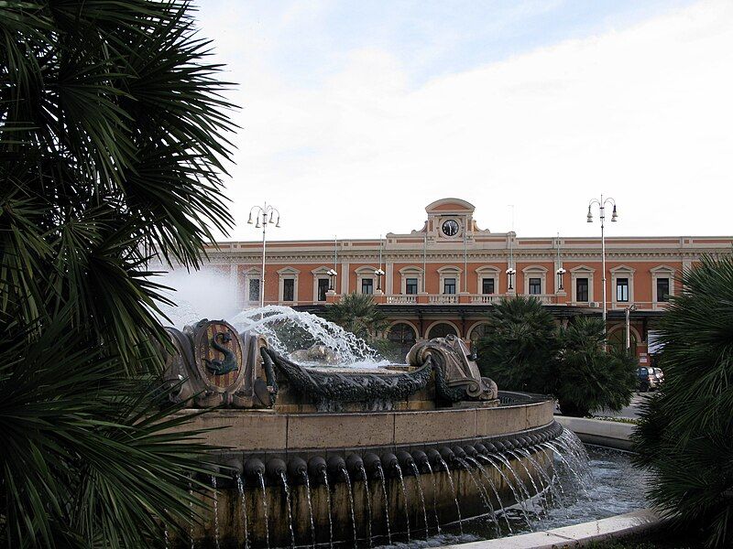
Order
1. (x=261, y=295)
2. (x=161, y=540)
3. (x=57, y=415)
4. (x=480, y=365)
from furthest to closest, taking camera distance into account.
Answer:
1. (x=261, y=295)
2. (x=480, y=365)
3. (x=161, y=540)
4. (x=57, y=415)

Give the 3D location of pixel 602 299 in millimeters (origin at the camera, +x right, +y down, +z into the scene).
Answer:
(16023, 1711, 48312)

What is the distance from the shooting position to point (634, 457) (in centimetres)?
820

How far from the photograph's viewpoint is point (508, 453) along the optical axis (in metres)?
9.20

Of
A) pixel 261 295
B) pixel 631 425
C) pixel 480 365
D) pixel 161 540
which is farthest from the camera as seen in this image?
pixel 261 295

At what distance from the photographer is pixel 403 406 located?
9.68m

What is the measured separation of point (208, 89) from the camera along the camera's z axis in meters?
3.96

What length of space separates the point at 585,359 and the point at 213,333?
13.4 m

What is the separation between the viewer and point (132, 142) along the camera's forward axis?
12.7ft

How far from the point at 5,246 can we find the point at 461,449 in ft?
20.4

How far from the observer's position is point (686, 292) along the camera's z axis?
23.0ft

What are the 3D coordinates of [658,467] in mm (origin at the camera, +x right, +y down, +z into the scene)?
(2817, 1862, 6867)

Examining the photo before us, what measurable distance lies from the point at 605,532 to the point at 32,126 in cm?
583

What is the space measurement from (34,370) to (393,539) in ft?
18.4

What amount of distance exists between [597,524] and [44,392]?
570 cm

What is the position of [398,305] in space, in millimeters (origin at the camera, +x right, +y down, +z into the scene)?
(2007, 1948, 45156)

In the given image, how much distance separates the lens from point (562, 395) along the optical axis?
18.9 m

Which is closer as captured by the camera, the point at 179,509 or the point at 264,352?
the point at 179,509

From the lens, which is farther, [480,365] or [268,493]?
[480,365]

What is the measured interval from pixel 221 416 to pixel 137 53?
4.18 metres

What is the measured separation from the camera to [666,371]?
7.09 m

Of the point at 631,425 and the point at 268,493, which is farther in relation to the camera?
the point at 631,425

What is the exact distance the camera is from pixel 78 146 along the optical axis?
3445mm
